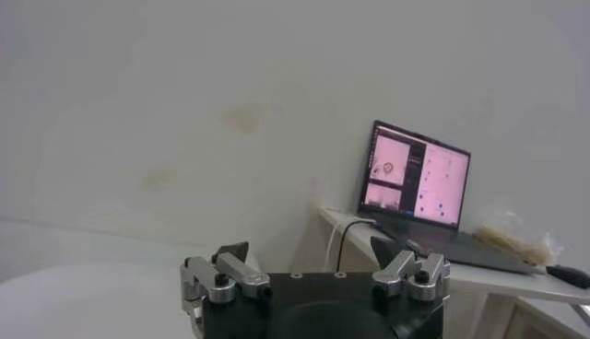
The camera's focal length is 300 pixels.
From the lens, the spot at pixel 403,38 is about 824 mm away.
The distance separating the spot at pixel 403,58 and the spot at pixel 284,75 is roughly 349 mm.
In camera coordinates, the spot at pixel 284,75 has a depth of 732 mm.
